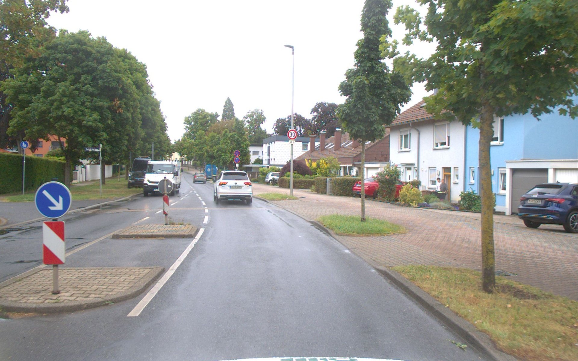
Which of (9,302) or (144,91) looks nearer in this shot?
(9,302)

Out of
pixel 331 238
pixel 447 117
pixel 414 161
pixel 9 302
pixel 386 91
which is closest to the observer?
pixel 9 302

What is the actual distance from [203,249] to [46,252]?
4.66 meters

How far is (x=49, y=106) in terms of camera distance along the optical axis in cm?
2908

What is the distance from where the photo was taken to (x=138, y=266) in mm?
7828

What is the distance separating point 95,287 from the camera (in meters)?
5.90

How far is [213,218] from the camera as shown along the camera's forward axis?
16936 mm

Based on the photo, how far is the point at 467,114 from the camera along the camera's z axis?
291 inches

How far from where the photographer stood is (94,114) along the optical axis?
2986cm

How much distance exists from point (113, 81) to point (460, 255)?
26.0m

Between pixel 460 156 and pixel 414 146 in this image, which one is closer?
pixel 460 156

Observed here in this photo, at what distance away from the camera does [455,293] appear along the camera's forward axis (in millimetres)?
6262

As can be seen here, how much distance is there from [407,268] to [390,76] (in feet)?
28.7

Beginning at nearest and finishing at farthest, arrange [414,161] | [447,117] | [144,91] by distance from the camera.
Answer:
1. [447,117]
2. [414,161]
3. [144,91]

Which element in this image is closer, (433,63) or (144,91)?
(433,63)

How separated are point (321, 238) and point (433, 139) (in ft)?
70.2

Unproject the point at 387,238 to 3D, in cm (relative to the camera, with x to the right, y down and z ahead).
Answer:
(238, 147, 1237)

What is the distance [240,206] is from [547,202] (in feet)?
43.7

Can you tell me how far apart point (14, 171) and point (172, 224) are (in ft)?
73.2

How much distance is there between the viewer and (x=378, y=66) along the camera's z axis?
14546 millimetres

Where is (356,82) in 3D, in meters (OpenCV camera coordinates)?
(1.83, -2.63, 14.12)

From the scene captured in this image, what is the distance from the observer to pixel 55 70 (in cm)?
2921

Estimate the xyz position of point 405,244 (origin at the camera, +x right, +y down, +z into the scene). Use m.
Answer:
(2.61, 1.48, 11.34)
